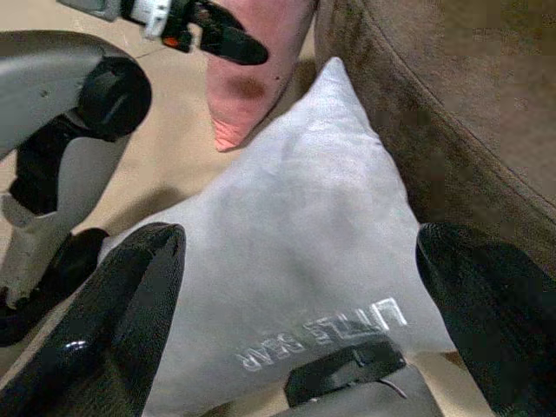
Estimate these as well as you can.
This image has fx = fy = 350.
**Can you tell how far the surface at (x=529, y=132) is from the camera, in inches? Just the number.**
9.1

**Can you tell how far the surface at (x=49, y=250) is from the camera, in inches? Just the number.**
17.8

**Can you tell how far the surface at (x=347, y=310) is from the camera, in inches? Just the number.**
10.1

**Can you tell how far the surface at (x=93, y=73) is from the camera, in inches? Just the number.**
13.5

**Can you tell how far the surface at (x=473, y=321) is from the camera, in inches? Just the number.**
3.0

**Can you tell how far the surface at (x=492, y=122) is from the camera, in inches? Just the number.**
9.5

